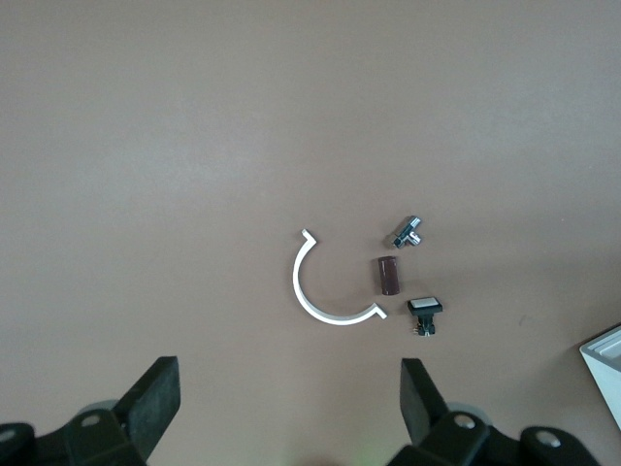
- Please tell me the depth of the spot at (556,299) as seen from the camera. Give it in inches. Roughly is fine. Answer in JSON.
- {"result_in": 26}
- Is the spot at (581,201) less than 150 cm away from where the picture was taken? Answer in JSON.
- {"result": true}
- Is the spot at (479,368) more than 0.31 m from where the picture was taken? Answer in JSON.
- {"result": true}
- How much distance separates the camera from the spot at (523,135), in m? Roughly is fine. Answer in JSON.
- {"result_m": 0.62}
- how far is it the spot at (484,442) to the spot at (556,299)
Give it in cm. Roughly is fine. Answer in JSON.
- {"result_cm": 67}
